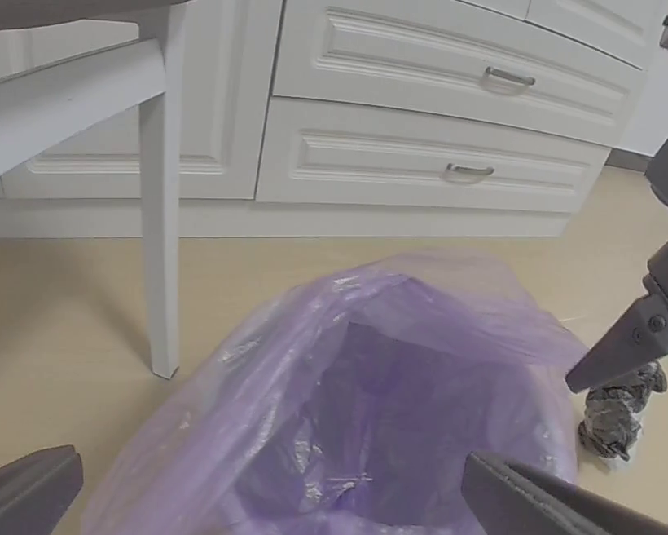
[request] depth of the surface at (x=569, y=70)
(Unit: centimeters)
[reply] 68.8
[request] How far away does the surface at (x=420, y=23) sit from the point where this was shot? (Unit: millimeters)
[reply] 553
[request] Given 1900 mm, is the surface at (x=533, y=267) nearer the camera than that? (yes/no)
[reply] Yes.
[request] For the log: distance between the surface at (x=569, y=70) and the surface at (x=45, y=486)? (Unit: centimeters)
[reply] 88.7
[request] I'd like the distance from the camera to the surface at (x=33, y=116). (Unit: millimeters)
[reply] 160
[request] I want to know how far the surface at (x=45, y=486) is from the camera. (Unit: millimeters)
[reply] 69
